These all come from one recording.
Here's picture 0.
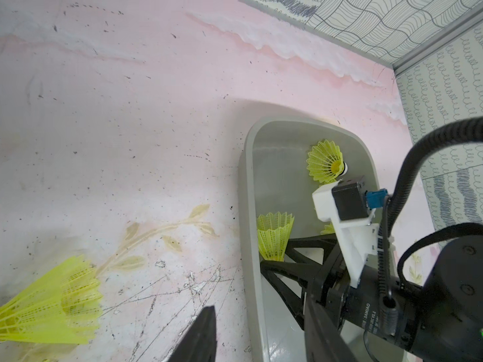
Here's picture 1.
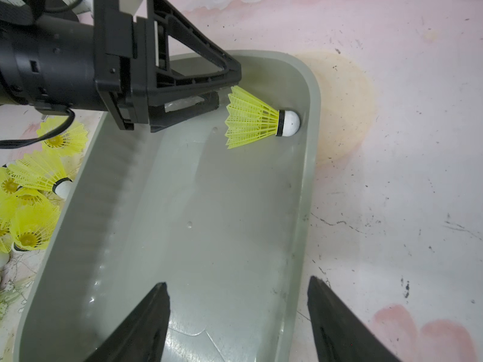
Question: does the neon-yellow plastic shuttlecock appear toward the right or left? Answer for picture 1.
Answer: left

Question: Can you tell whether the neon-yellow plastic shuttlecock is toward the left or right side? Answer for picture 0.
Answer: right

